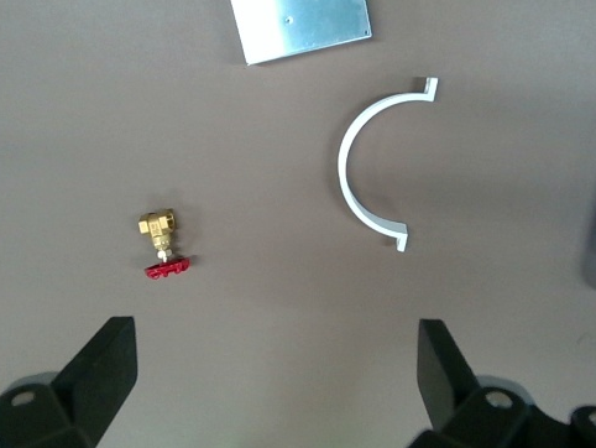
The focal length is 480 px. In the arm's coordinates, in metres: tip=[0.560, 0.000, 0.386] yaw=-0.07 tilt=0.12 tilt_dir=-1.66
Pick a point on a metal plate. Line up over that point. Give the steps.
Metal plate: at (298, 0)
Where the gripper would land: (298, 145)
Error right in the image ≈ 0.004 m
Error up in the image ≈ 0.154 m
Image right, in the arm's axes = (cos(yaw), sin(yaw)) = (cos(-0.07), sin(-0.07)) = (0.998, -0.070)
Image up, in the arm's axes = (-sin(yaw), cos(yaw)) = (0.070, 0.998)
Move = error right × image right + error up × image up = 0.004 × (0.998, -0.070) + 0.154 × (0.070, 0.998) = (0.015, 0.153) m
Goal = tip + move = (0.560, 0.000) + (0.015, 0.153) = (0.575, 0.153) m
Length of the move = √(0.015² + 0.153²) = 0.154 m
Lined up to begin with (within 0.02 m)? 0.154 ≥ 0.02, so no
